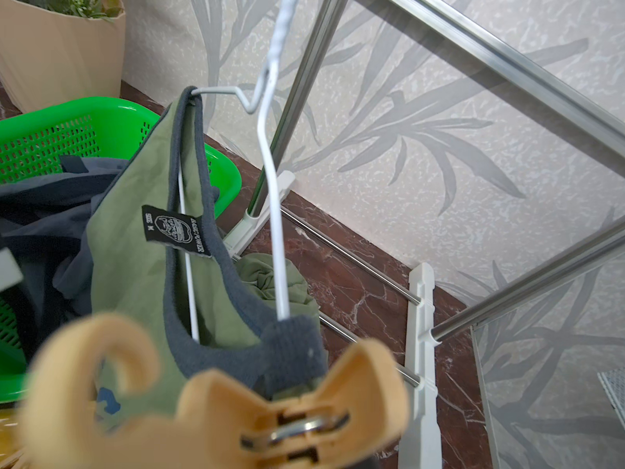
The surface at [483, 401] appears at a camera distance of 51.7 cm.
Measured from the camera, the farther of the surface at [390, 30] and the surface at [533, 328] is the surface at [533, 328].
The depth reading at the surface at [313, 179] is 63.9 cm.
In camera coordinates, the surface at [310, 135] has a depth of 58.7 cm.
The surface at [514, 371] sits 56.3 cm from the camera.
